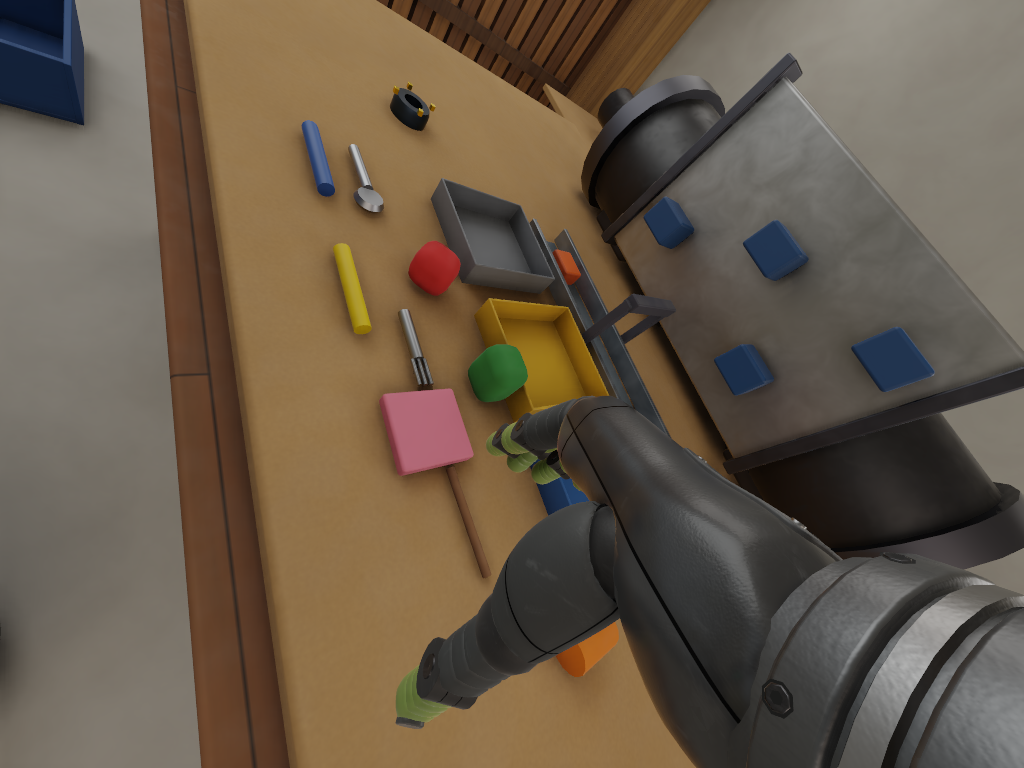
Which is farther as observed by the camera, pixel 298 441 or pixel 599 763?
pixel 599 763

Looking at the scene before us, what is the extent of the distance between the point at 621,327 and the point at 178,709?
47.16 inches

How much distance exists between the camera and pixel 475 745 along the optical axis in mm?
327

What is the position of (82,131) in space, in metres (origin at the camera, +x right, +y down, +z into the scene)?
(-1.297, -0.763, 1.138)

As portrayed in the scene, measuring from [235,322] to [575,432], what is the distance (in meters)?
0.39

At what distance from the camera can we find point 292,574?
0.31 metres

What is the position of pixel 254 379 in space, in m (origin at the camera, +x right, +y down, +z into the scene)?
(-0.244, -0.004, 0.357)

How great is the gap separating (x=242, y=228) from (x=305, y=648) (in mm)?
423

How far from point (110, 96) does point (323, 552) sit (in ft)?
6.01

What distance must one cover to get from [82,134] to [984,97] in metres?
3.84

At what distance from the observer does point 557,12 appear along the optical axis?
9.541 ft

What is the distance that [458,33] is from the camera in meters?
2.79

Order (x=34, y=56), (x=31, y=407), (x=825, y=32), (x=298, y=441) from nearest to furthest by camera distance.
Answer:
1. (x=298, y=441)
2. (x=31, y=407)
3. (x=34, y=56)
4. (x=825, y=32)

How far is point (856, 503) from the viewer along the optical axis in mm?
634

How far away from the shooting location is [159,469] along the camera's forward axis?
893mm

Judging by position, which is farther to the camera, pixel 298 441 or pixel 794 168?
pixel 794 168

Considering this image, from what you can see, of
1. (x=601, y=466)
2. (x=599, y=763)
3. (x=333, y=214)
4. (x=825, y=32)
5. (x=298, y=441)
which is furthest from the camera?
(x=825, y=32)

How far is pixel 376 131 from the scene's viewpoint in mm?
648

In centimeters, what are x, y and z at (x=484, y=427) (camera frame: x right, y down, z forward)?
(-3.6, 5.7, 49.2)

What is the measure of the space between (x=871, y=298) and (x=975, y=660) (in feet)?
2.54

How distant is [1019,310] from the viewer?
1.88 meters

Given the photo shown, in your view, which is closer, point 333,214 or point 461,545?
point 461,545

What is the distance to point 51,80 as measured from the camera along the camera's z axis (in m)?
1.04
